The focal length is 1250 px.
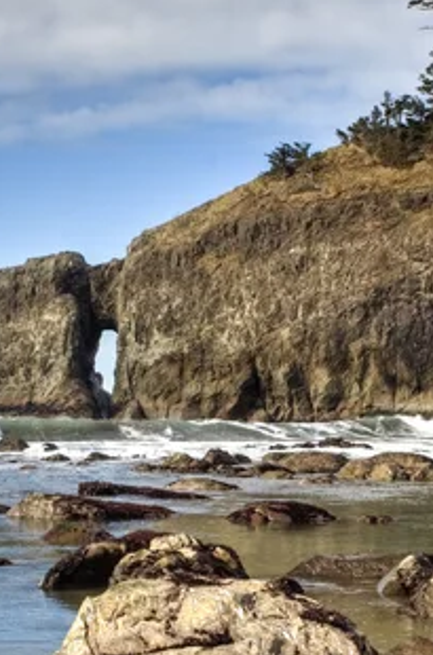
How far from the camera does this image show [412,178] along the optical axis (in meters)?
59.3

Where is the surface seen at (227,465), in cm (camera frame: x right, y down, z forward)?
(24, 317, 2854)

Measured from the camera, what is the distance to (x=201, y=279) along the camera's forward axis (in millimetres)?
61758

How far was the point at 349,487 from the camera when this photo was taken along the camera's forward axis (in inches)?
909

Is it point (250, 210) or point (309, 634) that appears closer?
point (309, 634)

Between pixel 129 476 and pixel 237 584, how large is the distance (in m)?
20.9

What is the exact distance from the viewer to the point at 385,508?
18.6 metres

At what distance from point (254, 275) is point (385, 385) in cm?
929

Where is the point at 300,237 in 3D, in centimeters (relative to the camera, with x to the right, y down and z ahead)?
(397, -420, 5939)

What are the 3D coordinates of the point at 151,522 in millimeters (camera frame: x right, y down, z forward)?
(-886, 2641, 16772)

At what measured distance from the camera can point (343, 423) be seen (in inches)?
1975

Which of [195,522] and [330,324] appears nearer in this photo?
[195,522]

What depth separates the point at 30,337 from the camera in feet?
229

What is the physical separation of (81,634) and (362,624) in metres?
3.61

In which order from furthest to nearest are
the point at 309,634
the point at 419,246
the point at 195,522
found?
the point at 419,246
the point at 195,522
the point at 309,634

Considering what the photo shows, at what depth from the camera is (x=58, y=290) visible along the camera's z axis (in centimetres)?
7021

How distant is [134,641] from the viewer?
18.0 ft

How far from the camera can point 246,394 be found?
190 ft

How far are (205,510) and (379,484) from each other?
237 inches

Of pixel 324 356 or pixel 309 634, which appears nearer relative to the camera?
pixel 309 634

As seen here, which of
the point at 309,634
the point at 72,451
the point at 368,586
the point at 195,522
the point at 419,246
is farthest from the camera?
the point at 419,246

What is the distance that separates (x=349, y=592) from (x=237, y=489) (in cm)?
1263

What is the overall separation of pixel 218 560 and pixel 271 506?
756 cm
